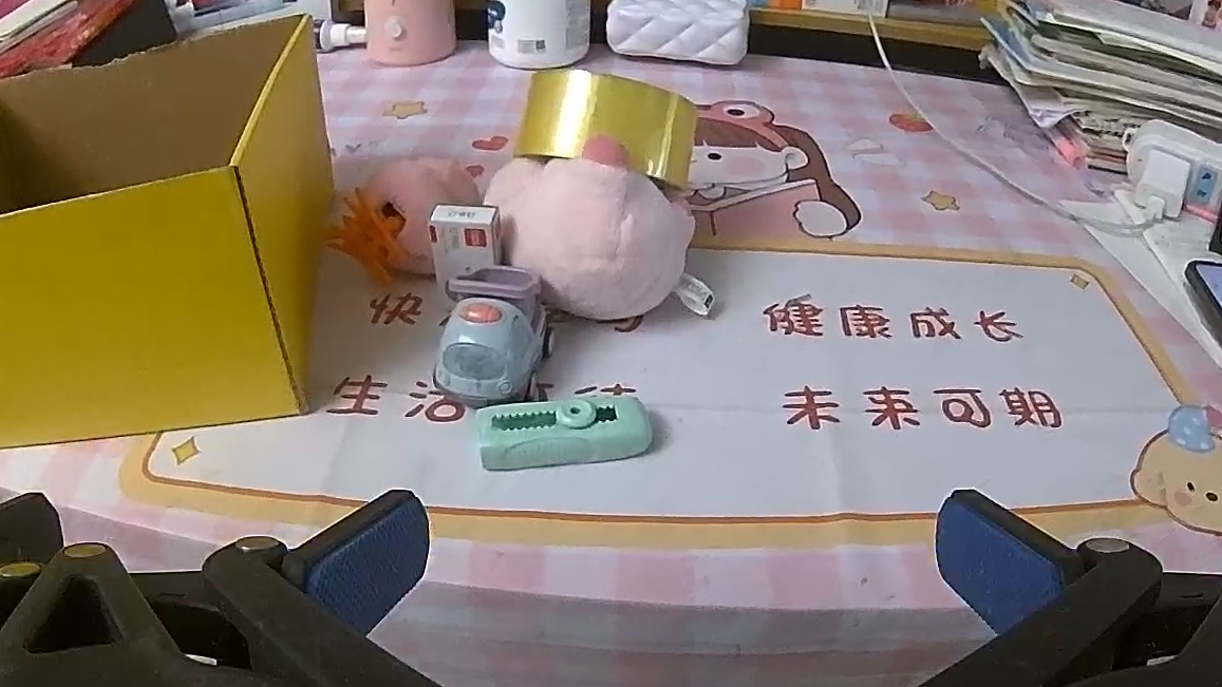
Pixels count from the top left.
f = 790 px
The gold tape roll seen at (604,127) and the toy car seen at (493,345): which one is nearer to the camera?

The toy car.

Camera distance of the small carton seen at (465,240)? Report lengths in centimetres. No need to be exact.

35 cm.

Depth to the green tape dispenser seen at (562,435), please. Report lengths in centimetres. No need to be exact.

30 cm.

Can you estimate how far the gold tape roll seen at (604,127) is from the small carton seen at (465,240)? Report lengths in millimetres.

83 mm.

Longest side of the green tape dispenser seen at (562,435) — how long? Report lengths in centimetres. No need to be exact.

7 cm.

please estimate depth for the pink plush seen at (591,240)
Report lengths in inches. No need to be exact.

13 in.

